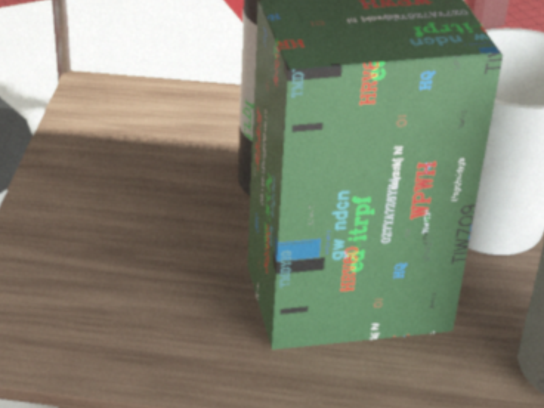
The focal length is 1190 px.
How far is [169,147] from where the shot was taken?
75.1 centimetres

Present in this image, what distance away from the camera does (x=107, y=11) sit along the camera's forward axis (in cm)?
143.3

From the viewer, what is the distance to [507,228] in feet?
2.185

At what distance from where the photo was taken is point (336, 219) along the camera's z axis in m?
0.566

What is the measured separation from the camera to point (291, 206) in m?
0.555

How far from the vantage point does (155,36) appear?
138.8 cm

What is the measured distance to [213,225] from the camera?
69.0cm

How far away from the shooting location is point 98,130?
2.502ft

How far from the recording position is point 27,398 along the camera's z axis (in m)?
0.583
